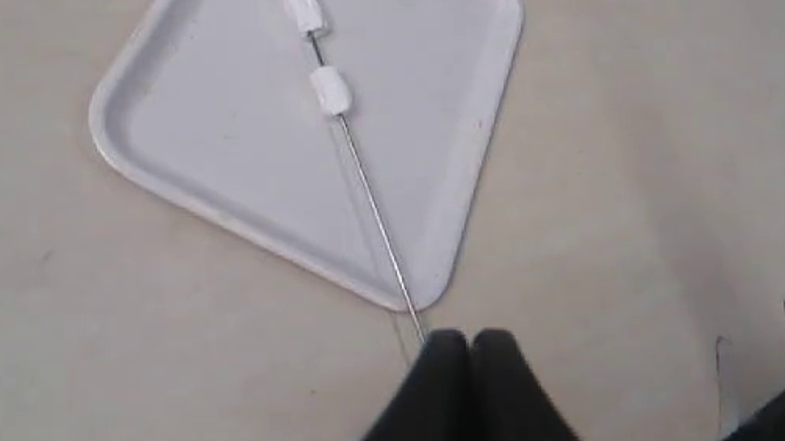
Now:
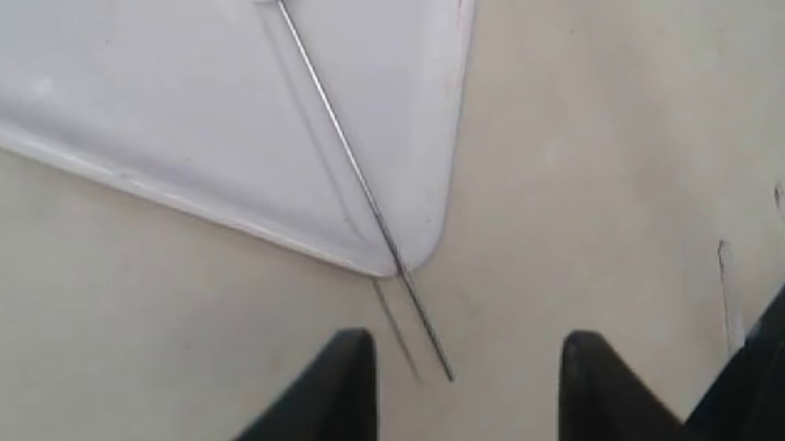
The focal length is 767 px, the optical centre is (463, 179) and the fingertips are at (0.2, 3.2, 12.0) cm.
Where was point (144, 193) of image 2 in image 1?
[239, 232]
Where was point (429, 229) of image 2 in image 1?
[436, 282]
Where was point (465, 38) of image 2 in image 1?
[482, 148]
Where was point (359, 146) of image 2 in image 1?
[388, 216]
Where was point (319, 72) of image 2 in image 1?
[364, 164]
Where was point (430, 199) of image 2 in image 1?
[440, 260]
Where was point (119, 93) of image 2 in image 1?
[230, 168]
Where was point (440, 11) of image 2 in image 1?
[464, 129]
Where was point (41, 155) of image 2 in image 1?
[179, 201]
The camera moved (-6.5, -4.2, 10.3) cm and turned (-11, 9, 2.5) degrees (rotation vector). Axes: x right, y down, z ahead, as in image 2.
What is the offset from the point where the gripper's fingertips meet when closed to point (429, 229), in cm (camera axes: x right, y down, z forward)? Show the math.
In image 1: (436, 282)
Lens distortion: small
With the camera's turn undone = (436, 282) rotated by (11, -9, -2.5) degrees = (315, 138)
Disparity in x = 315 - 429 = -114 px
Pixels from centre = 315 - 463 = -148 px
Depth = (focal length × move right - pixels from centre × move ahead) / disparity = (767 × (-6.5) - (-148) × 10.3) / (-114) = (-4985.5 - (-1524.4)) / (-114) = -3461.1 / (-114) = 30.4 cm
Right of the camera = (x - centre x) × depth / focal length = (429 - 463) × 30.4 / 767 = -1.3 cm
Down from the camera = (y - centre y) × depth / focal length = (229 - 179) × 30.4 / 767 = 2.0 cm
Offset = (right, down, depth) - fingertips = (-1.3, 2.0, 30.4) - (0.2, 3.2, 12.0) = (-1.5, -1.2, 18.4) cm
If I closed now, would that point be between the fingertips? no
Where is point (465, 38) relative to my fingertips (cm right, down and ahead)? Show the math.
In image 1: (482, 148)
Lens distortion: small
With the camera's turn undone = (482, 148) rotated by (11, -9, -2.5) degrees = (355, -2)
Disparity in x = 355 - 465 = -110 px
Pixels from centre = 355 - 463 = -108 px
Depth = (focal length × move right - pixels from centre × move ahead) / disparity = (767 × (-6.5) - (-108) × 10.3) / (-110) = (-4985.5 - (-1112.4)) / (-110) = -3873.1 / (-110) = 35.2 cm
Right of the camera = (x - centre x) × depth / focal length = (465 - 463) × 35.2 / 767 = 0.1 cm
Down from the camera = (y - centre y) × depth / focal length = (38 - 179) × 35.2 / 767 = -6.5 cm
Offset = (right, down, depth) - fingertips = (0.1, -6.5, 35.2) - (0.2, 3.2, 12.0) = (-0.1, -9.7, 23.2) cm
If I closed now, would that point be between the fingertips? no
